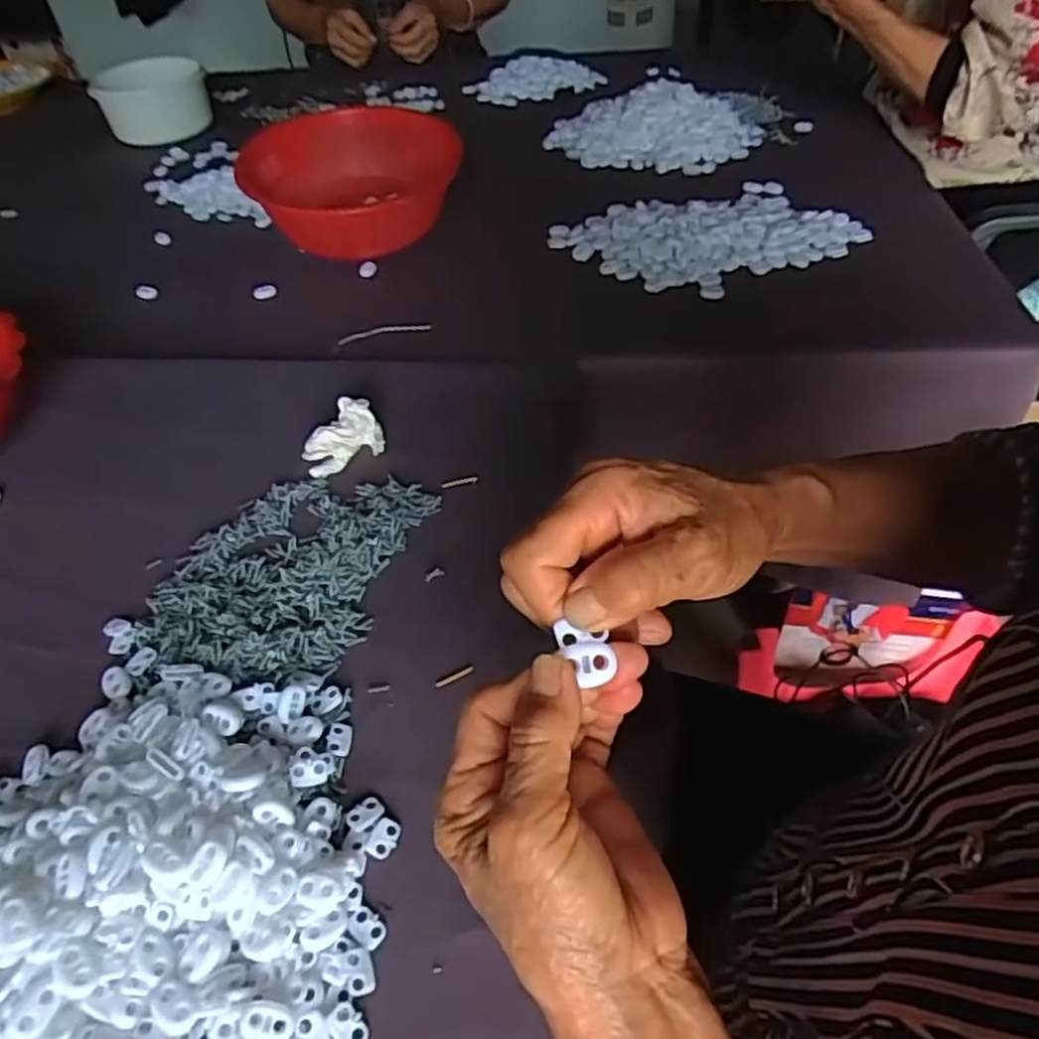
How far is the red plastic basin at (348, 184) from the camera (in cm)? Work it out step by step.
Edge pixels: (234, 173), (457, 173)
Actual span ≈ 24.0 cm
Span in the image = 457 − 234 = 223 px
Focal length ≈ 740 px
Depth = focal length × actual span / span in the image = 740 × 24.0 / 223 = 79.6 cm
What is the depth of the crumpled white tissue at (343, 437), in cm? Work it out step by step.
Edge pixels: (302, 458), (380, 423)
Actual span ≈ 6.4 cm
Span in the image = √((380 − 302)² + (458 − 423)²) = 85 px
Depth = focal length × actual span / span in the image = 740 × 6.4 / 85 = 55.7 cm
